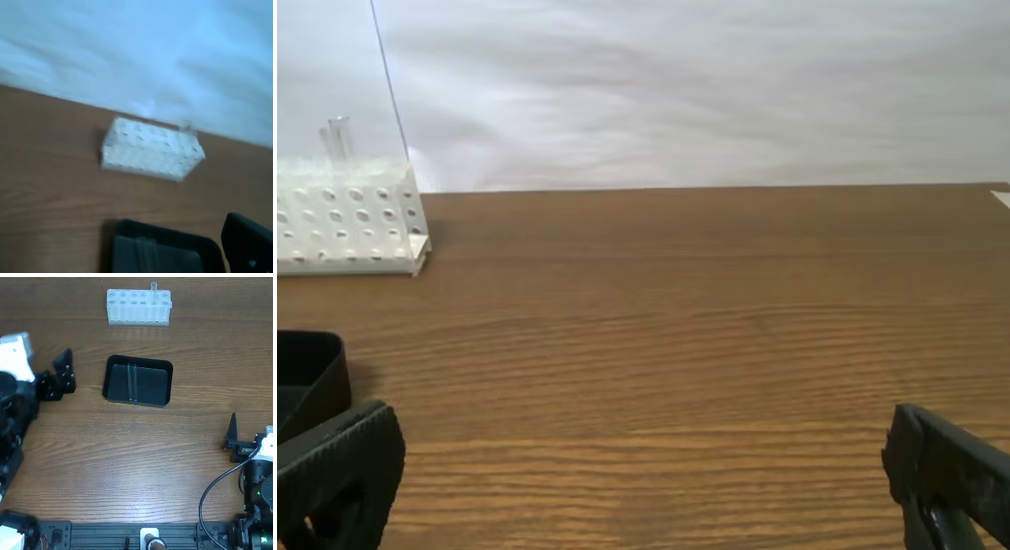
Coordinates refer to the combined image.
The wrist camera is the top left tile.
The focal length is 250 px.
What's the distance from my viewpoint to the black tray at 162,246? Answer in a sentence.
It's 419 millimetres away.
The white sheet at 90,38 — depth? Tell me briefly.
About 483 millimetres.
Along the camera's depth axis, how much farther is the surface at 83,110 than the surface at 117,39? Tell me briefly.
Just about 85 millimetres.
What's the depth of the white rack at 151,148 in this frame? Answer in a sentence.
Its depth is about 458 millimetres.
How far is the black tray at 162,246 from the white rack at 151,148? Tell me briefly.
Roughly 167 millimetres in a straight line.
